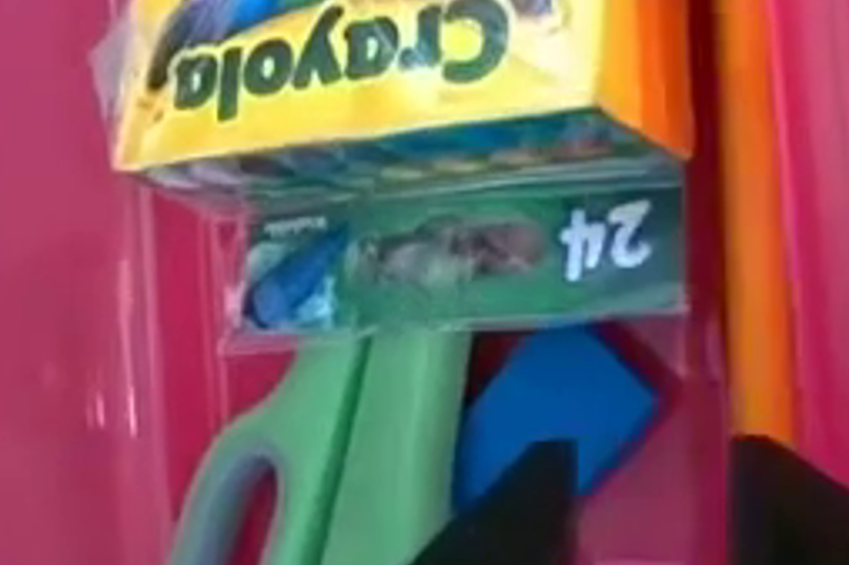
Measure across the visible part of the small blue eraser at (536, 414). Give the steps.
Physical size ≈ 2.7 cm
Edges: (461, 425), (660, 398)
Apparent size = sqrt((660 - 461)^2 + (425 - 398)^2) = 201 px
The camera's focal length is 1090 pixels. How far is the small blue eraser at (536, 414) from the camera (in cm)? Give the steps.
Distance from the camera = focal length * physical size / apparent size = 1090 * 2.7 / 201 = 14.6 cm
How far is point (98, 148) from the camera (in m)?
0.18
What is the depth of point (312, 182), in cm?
13.1
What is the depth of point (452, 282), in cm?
13.3
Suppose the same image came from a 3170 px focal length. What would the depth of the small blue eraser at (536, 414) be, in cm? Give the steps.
Distance from the camera = focal length * physical size / apparent size = 3170 * 2.7 / 201 = 42.6 cm
